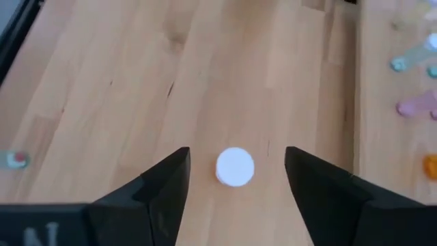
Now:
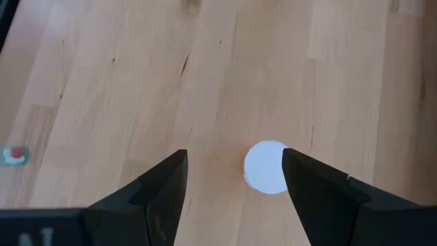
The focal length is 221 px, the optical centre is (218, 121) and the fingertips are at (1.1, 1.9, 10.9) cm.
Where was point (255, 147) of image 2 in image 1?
[224, 153]
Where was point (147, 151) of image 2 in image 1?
[136, 157]
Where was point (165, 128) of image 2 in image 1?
[152, 138]
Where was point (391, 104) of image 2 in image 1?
[324, 125]
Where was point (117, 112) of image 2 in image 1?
[111, 125]
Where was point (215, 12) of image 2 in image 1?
[196, 50]
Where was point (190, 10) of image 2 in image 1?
[176, 47]
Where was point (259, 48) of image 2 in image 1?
[229, 79]
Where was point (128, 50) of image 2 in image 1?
[123, 75]
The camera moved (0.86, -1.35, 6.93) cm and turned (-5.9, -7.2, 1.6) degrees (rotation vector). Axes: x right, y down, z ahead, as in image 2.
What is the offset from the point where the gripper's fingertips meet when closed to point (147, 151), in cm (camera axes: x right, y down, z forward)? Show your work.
In image 1: (136, 157)
Lens distortion: small
Corrected for the turn = (136, 157) rotated by (5.9, 7.2, -1.6) degrees = (168, 135)
Parallax in x = 168 - 147 = 21 px
Pixels from centre = 168 - 218 = -50 px
Depth = (focal length * move right - pixels from centre * move ahead) / parallax = (221 * 0.86 - (-50) * 6.93) / 21 = (190.06 - (-346.5)) / 21 = 536.56 / 21 = 25.6 cm
Right of the camera = (x - centre x) * depth / focal length = (147 - 218) * 25.6 / 221 = -8.2 cm
Down from the camera = (y - centre y) * depth / focal length = (151 - 121) * 25.6 / 221 = 3.5 cm
From the fingertips = (right, down, depth) - fingertips = (-8.2, 3.5, 25.6) - (1.1, 1.9, 10.9) = (-9.3, 1.6, 14.7) cm
If I closed now, would that point be between the fingertips? no
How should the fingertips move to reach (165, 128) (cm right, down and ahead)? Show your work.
In image 1: (152, 138)
Lens distortion: small
Corrected for the turn = (152, 138) rotated by (5.9, 7.2, -1.6) degrees = (182, 116)
Parallax in x = 182 - 165 = 17 px
Pixels from centre = 182 - 218 = -36 px
Depth = (focal length * move right - pixels from centre * move ahead) / parallax = (221 * 0.86 - (-36) * 6.93) / 17 = (190.06 - (-249.48)) / 17 = 439.54 / 17 = 25.9 cm
Right of the camera = (x - centre x) * depth / focal length = (165 - 218) * 25.9 / 221 = -6.2 cm
Down from the camera = (y - centre y) * depth / focal length = (128 - 121) * 25.9 / 221 = 0.8 cm
From the fingertips = (right, down, depth) - fingertips = (-6.2, 0.8, 25.9) - (1.1, 1.9, 10.9) = (-7.3, -1.1, 15.0) cm
If I closed now, would that point be between the fingertips? no
